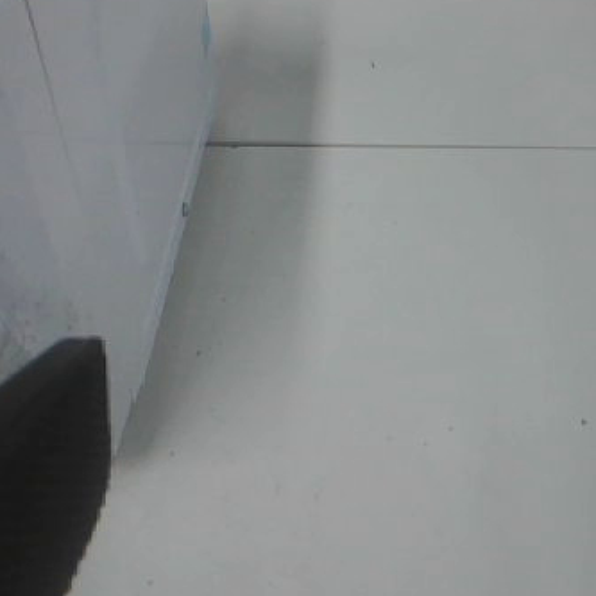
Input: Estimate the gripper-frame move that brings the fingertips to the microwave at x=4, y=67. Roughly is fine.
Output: 11 centimeters to the left, 0 centimeters up and 17 centimeters forward in the hand's frame.
